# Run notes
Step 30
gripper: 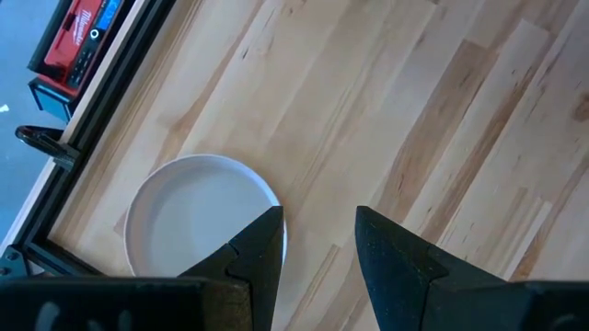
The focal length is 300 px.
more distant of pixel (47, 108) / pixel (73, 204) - pixel (47, 108)
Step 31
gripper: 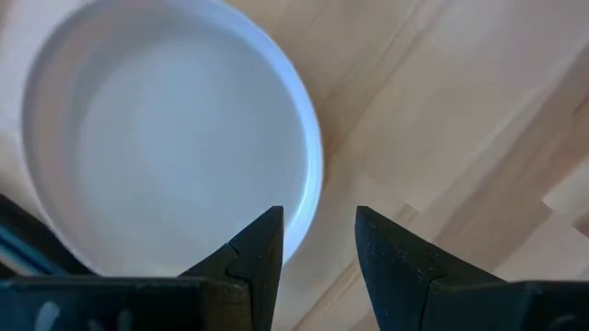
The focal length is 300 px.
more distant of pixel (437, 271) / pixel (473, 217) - pixel (473, 217)
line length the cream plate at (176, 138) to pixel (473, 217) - 0.189m
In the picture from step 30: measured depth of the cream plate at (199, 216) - 0.354m
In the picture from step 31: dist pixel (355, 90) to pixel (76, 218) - 0.201m
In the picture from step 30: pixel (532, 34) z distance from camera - 0.332m
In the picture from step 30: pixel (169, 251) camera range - 0.355m
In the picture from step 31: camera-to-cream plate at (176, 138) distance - 0.190m
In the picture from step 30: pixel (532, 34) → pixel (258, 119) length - 0.325m
